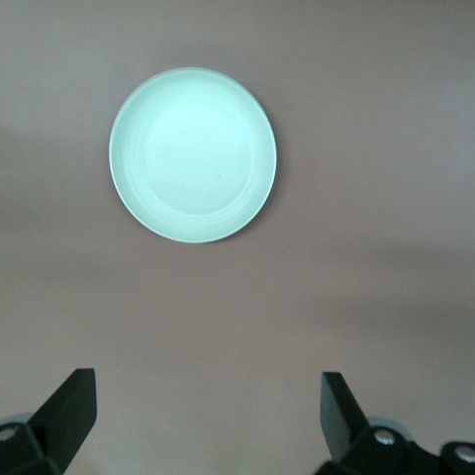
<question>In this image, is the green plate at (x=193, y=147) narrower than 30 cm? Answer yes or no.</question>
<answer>yes</answer>
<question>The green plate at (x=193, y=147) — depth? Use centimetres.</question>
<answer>52.4</answer>
